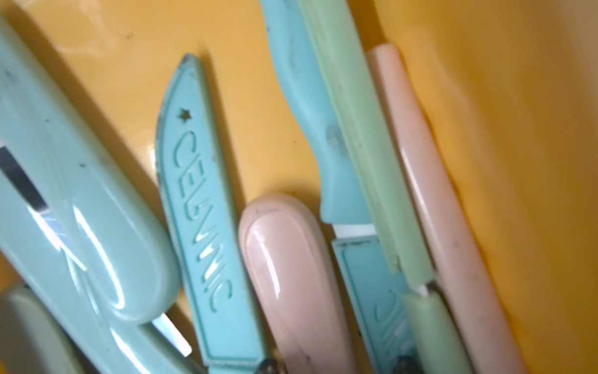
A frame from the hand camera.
What depth would a depth sensor at the camera report for the spot at pixel (434,261)? Tell me briefly.
Roughly 2.9 inches.
Quick one: depth of the spot at pixel (273,338)? Tell me briefly.
Estimated at 3.8 inches.
Estimate the camera's range to the spot at pixel (305,68). Tell me briefly.
Approximately 3.1 inches.
Out of the spot at pixel (423,151) and the spot at pixel (179,358), which is closer in? Tell me briefly.
The spot at pixel (423,151) sits closer.
Work out how far the spot at pixel (194,59) is from the spot at pixel (305,68). Tell me briefly.
Around 1.4 inches, point to point.
